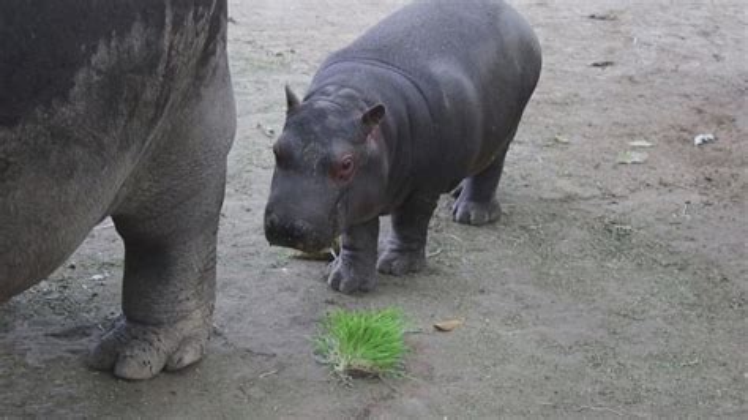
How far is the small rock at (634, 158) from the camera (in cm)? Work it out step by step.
Edges: (618, 157), (647, 157)
Actual size: about 12.8 cm
Size in the image = 647 - 618 = 29 px
Focal length: about 1250 px
Depth = focal length * actual size / size in the image = 1250 * 12.8 / 29 = 551.7 cm
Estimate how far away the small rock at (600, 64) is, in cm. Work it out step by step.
Edges: (589, 65), (615, 63)
Actual size: about 14.7 cm
Size in the image = sqrt((615 - 589)^2 + (65 - 63)^2) = 26 px
Depth = focal length * actual size / size in the image = 1250 * 14.7 / 26 = 706.7 cm
